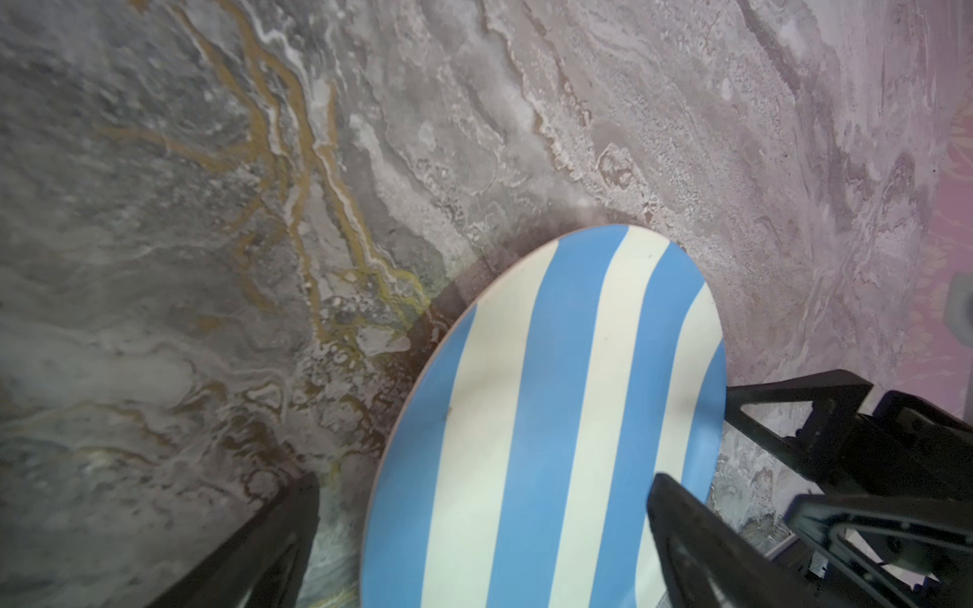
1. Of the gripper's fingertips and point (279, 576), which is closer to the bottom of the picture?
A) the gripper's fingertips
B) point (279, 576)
B) point (279, 576)
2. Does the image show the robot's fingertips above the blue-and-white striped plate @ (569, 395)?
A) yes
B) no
B) no
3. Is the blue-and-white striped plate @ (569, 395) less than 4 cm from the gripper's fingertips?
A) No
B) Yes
A) No
